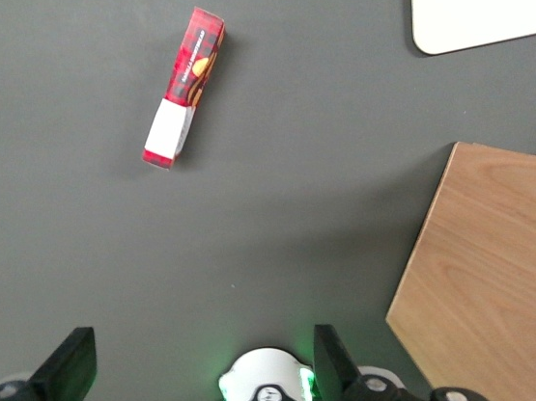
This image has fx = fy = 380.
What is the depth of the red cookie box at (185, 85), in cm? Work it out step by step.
Physical span ≈ 20.8 cm
Opposite edges: (157, 165), (212, 13)
Span in the image = √((212 − 157)² + (165 − 13)²) = 162 px
Distance = focal length × physical span ÷ span in the image = 380 × 20.8 ÷ 162 = 48.8 cm
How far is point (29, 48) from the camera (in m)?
0.562
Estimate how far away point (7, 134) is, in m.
0.600
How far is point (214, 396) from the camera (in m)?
0.769
